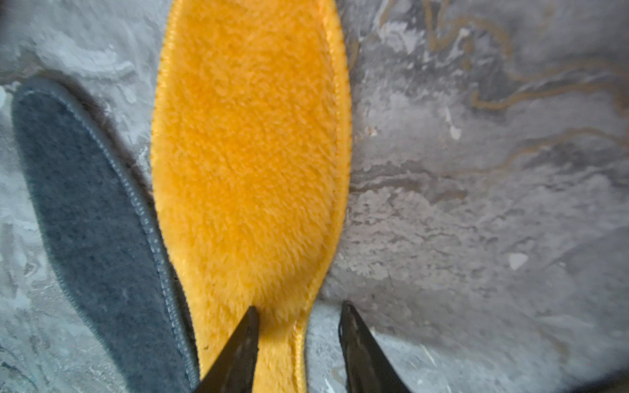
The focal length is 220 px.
Input: Sideways, where's the yellow insole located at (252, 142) compared to the fingertips?
Output: 0.018 m left
Input: Would the yellow insole remain out ahead of the end effector after it moves 0.03 m forward?
1. Yes
2. No
Output: 2
Input: In the wrist cam, what up/down offset separates the end effector's pointing axis from the yellow insole?
1. 0.068 m up
2. 0.068 m down
Output: 1
